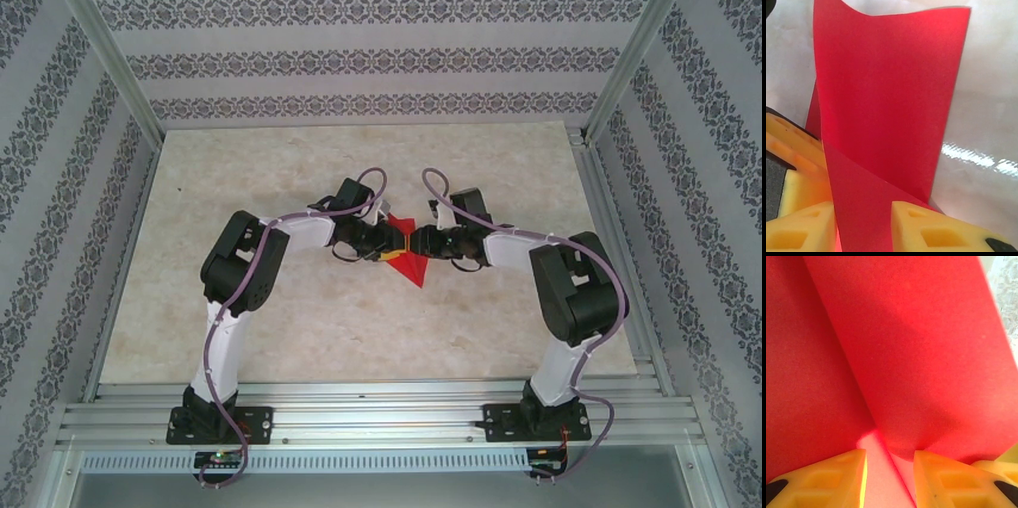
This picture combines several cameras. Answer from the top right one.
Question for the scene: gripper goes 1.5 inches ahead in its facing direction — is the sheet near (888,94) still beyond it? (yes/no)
yes
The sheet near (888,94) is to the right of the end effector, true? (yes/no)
yes
